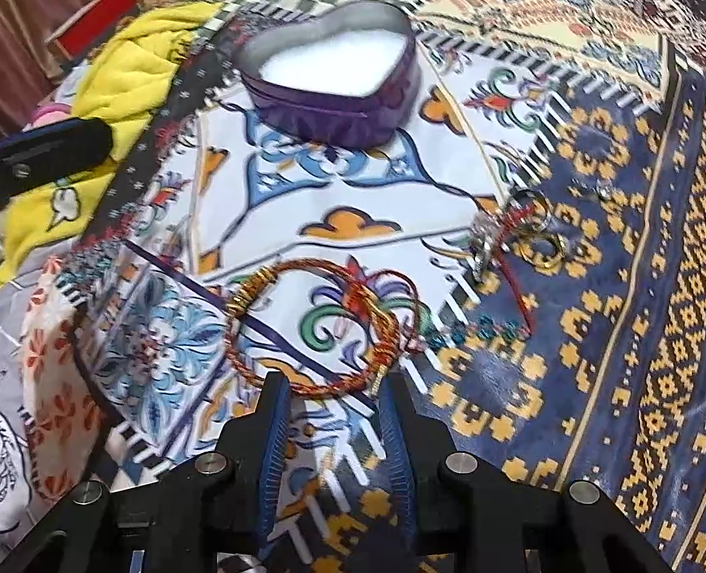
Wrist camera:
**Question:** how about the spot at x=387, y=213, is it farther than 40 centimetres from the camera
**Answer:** No

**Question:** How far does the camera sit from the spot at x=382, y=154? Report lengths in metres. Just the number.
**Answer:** 0.192

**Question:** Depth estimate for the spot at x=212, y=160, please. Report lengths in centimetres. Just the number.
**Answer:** 20.4

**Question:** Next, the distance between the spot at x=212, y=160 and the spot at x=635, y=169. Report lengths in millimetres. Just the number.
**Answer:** 226

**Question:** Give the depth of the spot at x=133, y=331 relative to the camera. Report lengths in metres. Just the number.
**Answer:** 0.165

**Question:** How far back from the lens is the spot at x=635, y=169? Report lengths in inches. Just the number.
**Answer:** 6.7

